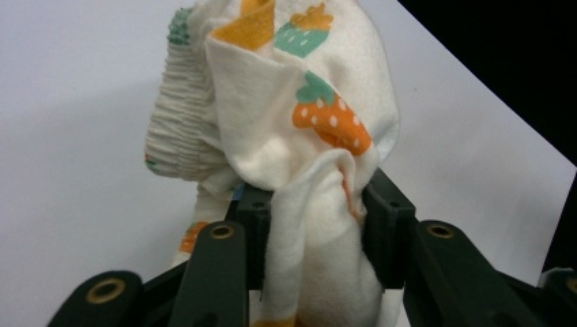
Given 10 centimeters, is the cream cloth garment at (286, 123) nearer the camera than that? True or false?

True.

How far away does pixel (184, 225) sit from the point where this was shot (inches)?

7.4 inches.

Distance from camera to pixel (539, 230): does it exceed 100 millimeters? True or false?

True.

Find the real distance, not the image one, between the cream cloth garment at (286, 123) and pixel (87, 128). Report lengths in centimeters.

17.2 centimeters.

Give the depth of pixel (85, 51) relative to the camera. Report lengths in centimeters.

22.3 centimeters.

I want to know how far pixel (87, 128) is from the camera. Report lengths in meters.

0.194 meters.

